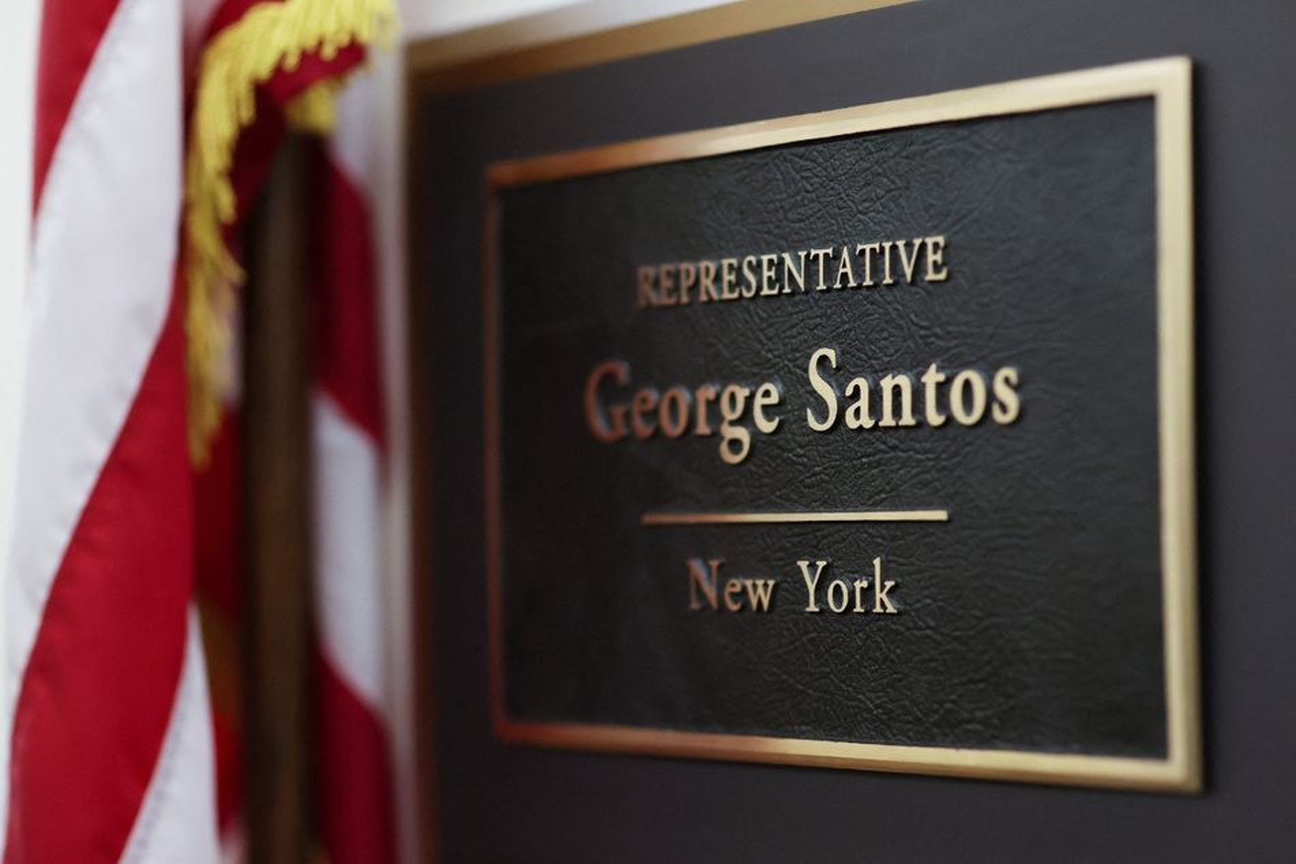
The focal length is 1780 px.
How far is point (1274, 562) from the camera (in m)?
0.51
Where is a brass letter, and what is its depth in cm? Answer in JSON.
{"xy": [597, 405], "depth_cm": 60.4}
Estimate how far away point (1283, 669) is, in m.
0.51
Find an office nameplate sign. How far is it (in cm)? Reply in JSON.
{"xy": [856, 436], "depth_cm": 56.1}
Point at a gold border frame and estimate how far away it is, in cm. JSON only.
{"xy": [1171, 434], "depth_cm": 51.7}
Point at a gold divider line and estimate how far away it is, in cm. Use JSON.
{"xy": [795, 518], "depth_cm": 56.9}
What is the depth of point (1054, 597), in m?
0.53
